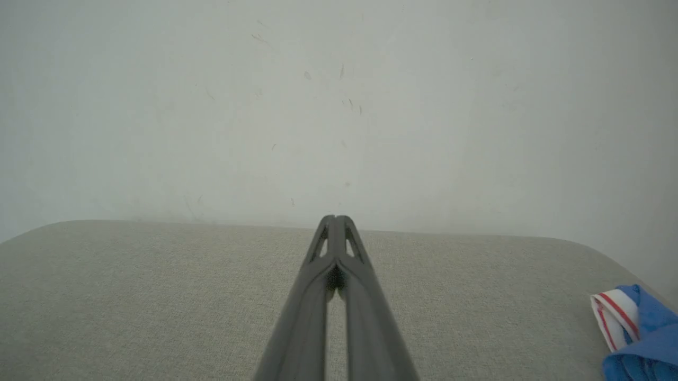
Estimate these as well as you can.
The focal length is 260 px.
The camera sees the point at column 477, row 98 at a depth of 444 millimeters.
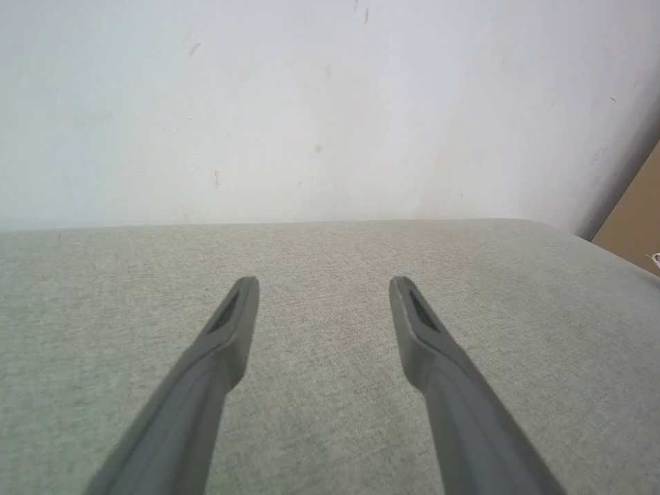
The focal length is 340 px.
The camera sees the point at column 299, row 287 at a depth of 212 millimeters.
